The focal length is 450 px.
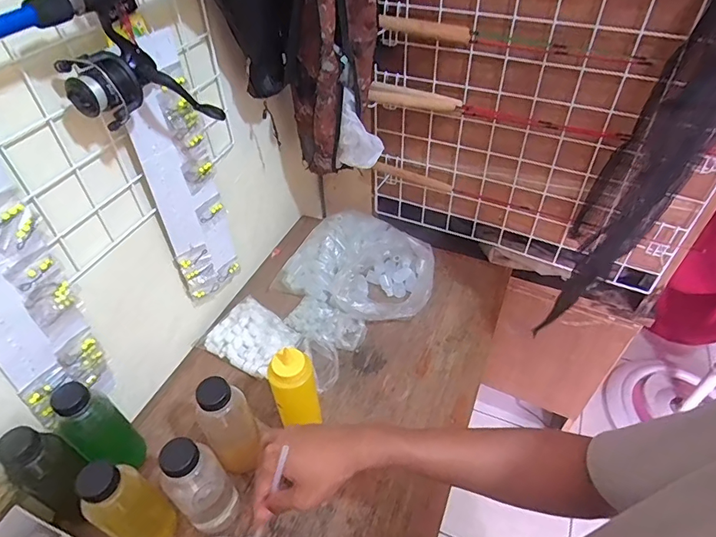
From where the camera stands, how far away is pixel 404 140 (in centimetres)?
90.1

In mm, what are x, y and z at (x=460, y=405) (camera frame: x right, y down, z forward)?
(165, 221, 727)

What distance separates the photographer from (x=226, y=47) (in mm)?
672

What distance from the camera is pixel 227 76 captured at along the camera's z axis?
0.702 meters

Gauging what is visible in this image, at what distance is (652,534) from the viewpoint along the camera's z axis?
26.5 centimetres

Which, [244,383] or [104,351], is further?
[244,383]

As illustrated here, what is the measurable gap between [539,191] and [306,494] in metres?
0.681

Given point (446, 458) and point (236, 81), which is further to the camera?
point (236, 81)

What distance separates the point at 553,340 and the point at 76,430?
958mm

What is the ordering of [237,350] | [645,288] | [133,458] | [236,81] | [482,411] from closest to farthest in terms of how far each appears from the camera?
[133,458]
[236,81]
[237,350]
[645,288]
[482,411]

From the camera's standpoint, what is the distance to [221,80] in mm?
693

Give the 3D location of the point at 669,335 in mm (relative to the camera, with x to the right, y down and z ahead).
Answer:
(1079, 232, 1569)

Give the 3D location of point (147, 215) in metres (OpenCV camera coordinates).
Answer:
(-0.295, -0.075, 0.634)

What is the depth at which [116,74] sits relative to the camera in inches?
18.39

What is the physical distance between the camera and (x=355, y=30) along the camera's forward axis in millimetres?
677

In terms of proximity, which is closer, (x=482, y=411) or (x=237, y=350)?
(x=237, y=350)

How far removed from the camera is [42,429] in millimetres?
558

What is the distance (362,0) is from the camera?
25.56 inches

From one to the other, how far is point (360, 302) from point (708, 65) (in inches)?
24.08

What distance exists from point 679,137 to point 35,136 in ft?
2.759

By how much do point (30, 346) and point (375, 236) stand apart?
624mm

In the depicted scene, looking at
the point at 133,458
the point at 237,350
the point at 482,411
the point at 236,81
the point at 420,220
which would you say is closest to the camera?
the point at 133,458

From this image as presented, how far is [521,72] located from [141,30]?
548mm
